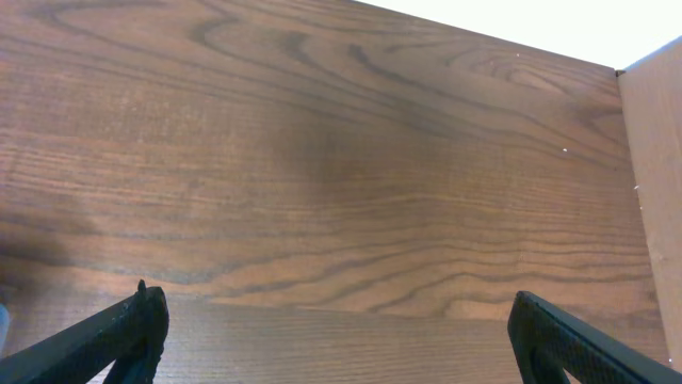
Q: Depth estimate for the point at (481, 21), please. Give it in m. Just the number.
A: 0.434
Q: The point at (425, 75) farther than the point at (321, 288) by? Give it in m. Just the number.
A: 0.093
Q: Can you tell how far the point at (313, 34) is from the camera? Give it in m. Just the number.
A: 0.387
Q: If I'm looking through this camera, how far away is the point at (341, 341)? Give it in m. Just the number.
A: 0.308
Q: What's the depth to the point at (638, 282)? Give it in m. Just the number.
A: 0.410
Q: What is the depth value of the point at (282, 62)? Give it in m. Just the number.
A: 0.368
